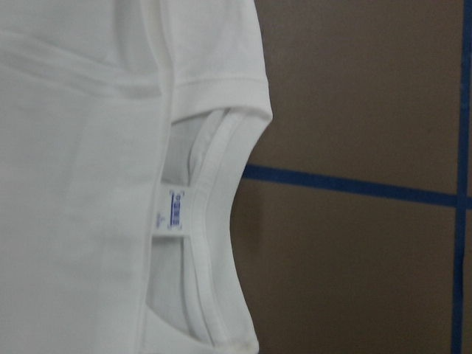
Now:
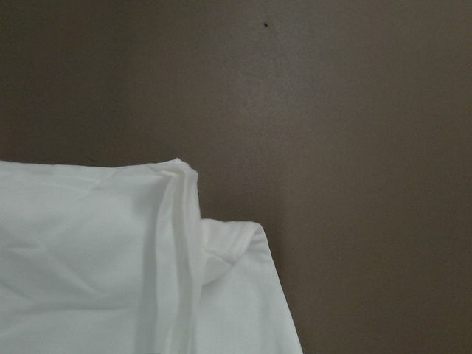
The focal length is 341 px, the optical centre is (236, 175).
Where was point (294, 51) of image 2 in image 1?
out of view
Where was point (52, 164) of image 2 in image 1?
out of view
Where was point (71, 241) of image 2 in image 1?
out of view
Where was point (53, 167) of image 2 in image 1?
out of view
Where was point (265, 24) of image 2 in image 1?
out of view
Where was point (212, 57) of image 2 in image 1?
out of view
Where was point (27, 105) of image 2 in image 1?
out of view
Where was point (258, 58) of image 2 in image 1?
out of view
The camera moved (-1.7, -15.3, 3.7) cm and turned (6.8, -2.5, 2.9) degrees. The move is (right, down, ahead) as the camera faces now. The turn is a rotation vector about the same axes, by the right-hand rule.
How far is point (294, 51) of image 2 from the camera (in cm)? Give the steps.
Same point in image 1: out of view, so can't triangulate
Depth by eye: about 25.6 cm
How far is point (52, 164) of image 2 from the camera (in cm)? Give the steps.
Same point in image 1: out of view, so can't triangulate
Depth by eye: about 20.7 cm
